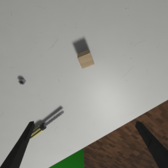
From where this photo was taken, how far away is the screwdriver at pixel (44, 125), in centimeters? approx. 28.5 cm
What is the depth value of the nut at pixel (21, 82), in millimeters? approx. 223 mm
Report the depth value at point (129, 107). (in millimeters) approx. 278 mm
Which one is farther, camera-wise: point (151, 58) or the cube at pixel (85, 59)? point (151, 58)
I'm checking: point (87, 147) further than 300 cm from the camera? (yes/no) no
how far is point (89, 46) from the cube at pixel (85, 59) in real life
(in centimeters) approx. 3.0 cm
